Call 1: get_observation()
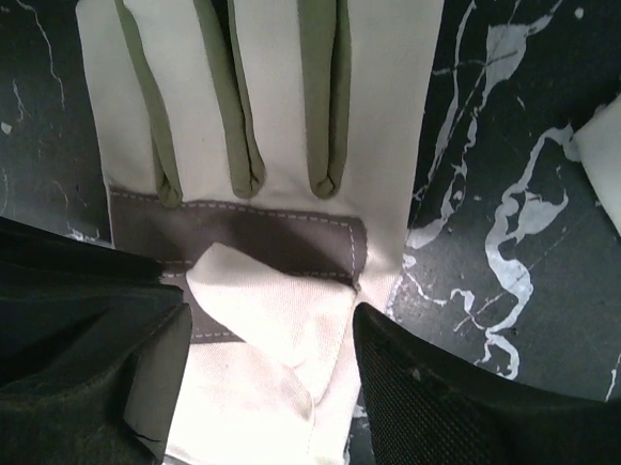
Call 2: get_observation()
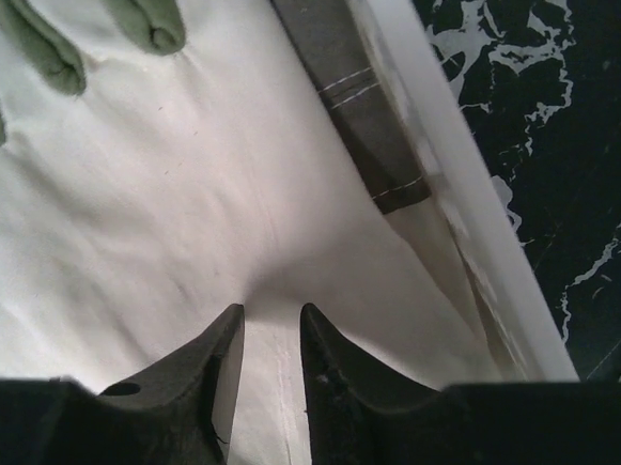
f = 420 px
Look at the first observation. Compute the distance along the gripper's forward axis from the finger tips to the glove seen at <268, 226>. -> 4 cm
